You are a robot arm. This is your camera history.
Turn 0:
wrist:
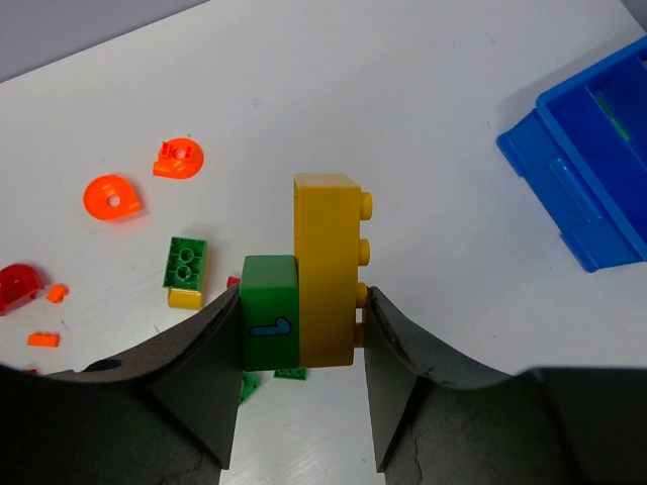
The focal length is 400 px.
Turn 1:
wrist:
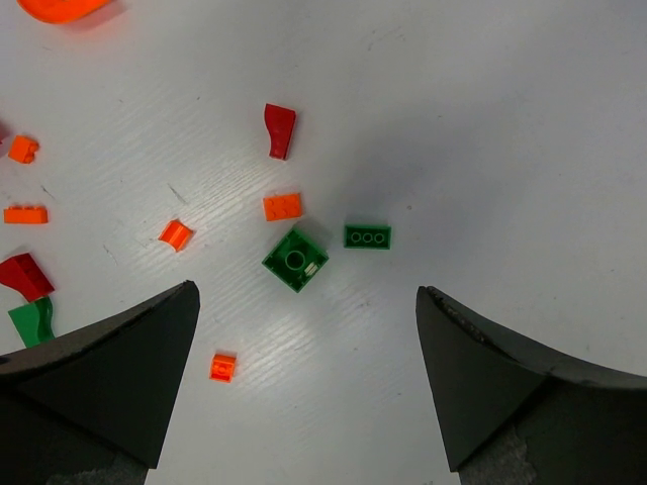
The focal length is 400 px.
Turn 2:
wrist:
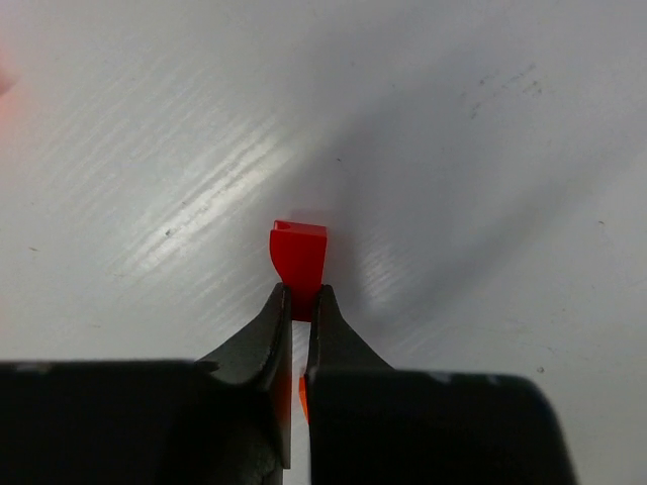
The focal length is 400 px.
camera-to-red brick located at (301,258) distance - 0.135 meters
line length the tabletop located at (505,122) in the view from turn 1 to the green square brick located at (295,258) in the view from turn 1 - 0.171 meters
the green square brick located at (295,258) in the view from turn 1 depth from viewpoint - 0.265 meters
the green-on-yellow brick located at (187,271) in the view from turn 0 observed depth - 0.368 meters
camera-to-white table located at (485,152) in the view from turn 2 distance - 0.140 meters
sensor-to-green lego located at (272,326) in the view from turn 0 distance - 0.130 meters
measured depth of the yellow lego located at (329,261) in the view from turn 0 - 0.126 meters
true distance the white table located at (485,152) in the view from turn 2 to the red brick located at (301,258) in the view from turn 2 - 0.075 meters
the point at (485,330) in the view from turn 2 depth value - 0.159 meters
